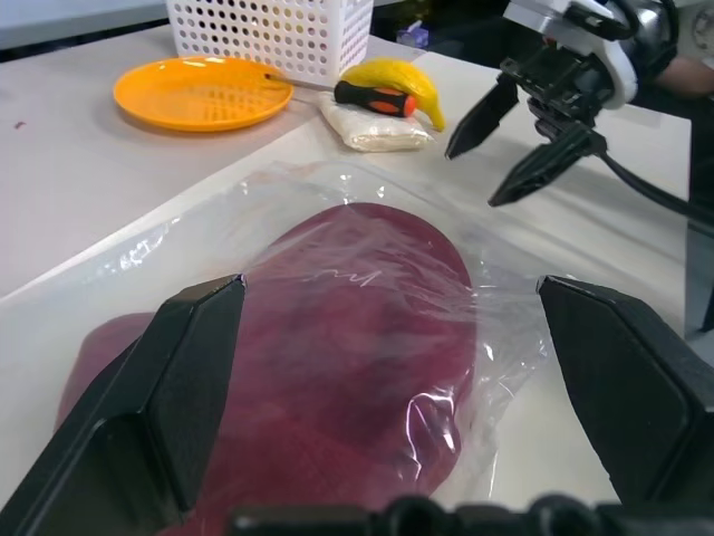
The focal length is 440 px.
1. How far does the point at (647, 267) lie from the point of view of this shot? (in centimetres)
33.2 centimetres
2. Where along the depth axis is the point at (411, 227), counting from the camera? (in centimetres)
28.5 centimetres
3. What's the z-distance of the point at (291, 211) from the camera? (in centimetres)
33.5 centimetres
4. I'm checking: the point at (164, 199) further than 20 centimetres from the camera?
Yep
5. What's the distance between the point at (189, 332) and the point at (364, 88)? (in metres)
0.438 metres
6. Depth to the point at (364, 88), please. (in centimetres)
46.0 centimetres
